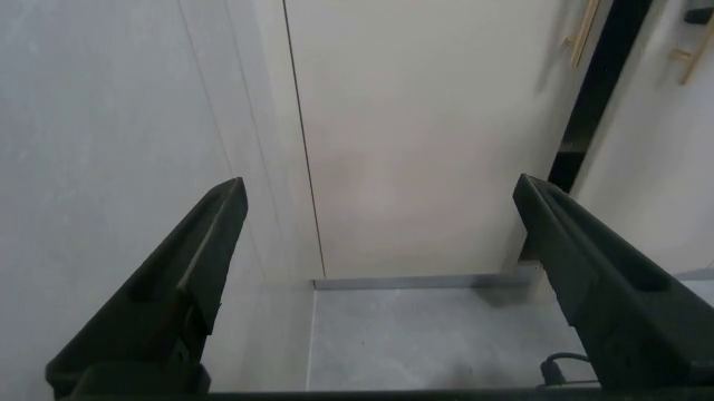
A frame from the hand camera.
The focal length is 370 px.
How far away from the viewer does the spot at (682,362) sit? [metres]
0.061 m
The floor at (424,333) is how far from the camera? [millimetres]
775 mm
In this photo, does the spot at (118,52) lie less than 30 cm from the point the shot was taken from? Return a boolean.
True
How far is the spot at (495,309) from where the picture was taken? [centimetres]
81.2 cm
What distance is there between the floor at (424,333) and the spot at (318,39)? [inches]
24.2 in
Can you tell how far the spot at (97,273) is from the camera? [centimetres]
16.5 cm
